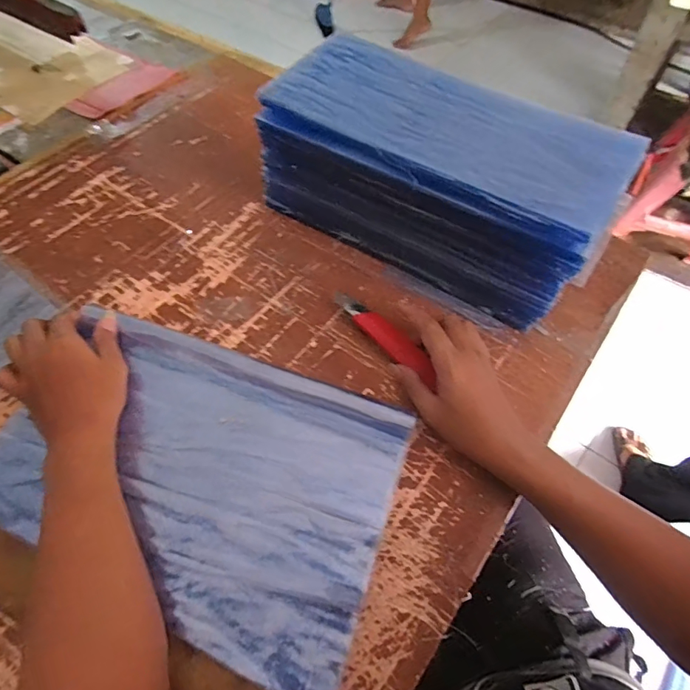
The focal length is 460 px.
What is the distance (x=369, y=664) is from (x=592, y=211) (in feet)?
1.396

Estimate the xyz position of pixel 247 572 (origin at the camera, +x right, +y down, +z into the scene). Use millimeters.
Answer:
(-81, 189, 386)

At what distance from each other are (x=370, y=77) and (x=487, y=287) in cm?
26.8

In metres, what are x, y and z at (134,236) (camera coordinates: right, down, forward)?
(-0.270, -0.138, 0.593)

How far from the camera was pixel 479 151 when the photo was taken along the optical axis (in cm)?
45.3

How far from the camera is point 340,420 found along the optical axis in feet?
1.494

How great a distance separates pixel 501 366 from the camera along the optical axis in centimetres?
50.8

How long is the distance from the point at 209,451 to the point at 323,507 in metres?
0.121

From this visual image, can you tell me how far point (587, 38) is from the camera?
2.207 meters

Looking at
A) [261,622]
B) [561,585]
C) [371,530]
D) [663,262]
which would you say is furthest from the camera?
[663,262]

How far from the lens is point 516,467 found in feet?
1.370

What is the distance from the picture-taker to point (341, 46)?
1.796 ft

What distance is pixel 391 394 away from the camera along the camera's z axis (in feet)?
1.595

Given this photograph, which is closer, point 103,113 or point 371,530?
point 371,530

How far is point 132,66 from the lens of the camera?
2.752ft

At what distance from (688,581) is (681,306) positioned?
189.8 cm

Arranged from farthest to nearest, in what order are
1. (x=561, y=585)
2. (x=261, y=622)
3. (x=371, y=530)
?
(x=561, y=585) > (x=371, y=530) > (x=261, y=622)

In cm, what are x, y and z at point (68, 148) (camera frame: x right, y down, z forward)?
(-41.5, -29.4, 69.5)

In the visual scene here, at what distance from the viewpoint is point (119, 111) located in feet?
2.462

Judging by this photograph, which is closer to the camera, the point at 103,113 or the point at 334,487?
the point at 334,487

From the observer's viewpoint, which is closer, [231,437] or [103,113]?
[231,437]

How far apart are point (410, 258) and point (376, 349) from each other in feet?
0.405

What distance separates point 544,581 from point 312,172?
57.1cm
